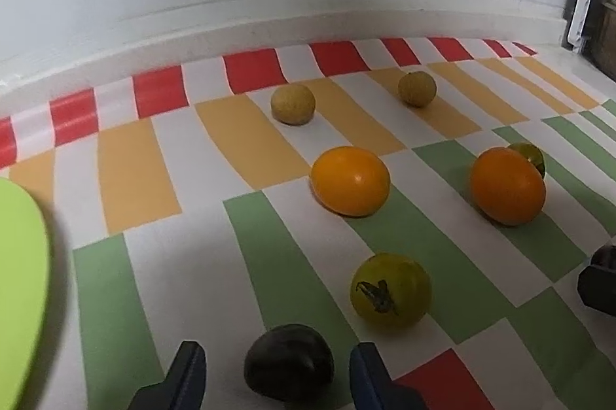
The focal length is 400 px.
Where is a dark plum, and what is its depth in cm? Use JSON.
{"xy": [290, 371], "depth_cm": 11.6}
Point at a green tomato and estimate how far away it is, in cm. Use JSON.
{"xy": [391, 290], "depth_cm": 13.2}
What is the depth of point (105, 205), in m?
0.198
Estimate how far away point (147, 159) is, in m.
0.224
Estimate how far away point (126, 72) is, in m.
0.258
